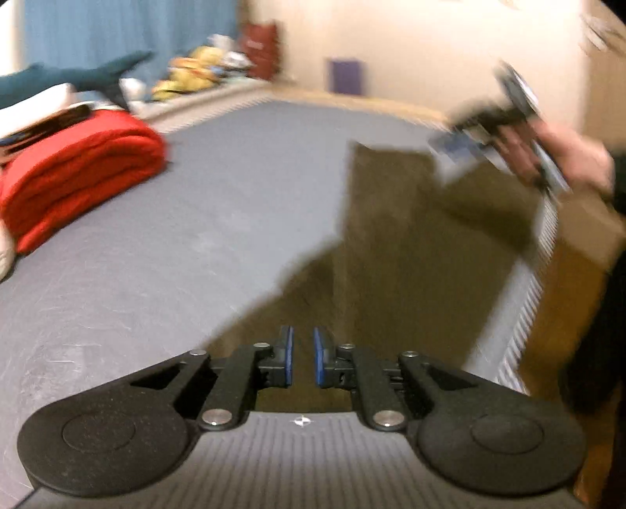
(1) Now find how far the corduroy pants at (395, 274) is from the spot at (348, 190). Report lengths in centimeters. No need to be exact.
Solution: ~27cm
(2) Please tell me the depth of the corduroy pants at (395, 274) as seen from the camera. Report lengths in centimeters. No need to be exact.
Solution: ~38cm
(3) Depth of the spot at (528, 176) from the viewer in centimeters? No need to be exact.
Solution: ~31cm
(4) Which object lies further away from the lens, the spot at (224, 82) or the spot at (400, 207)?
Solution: The spot at (224, 82)
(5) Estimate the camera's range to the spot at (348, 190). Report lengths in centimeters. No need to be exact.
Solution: ~59cm
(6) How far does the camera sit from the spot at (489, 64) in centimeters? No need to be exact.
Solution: ~90cm
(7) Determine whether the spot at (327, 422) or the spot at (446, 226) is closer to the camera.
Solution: The spot at (327, 422)
